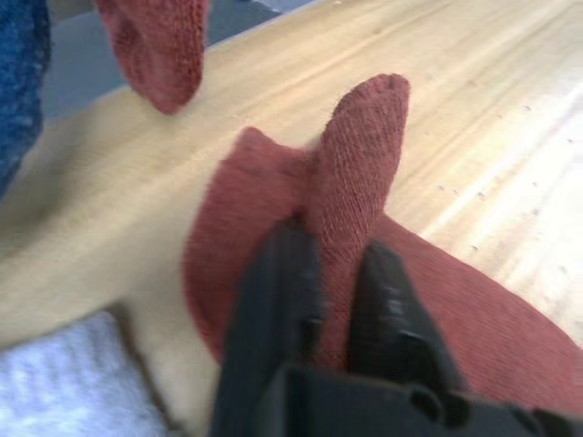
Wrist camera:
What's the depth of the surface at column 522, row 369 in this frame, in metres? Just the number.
0.096
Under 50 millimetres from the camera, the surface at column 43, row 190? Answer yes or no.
No
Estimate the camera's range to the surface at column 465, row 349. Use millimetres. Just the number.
96
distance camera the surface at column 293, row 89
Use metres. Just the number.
0.156
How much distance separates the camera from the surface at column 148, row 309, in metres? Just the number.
0.104
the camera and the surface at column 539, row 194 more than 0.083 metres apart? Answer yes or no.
Yes
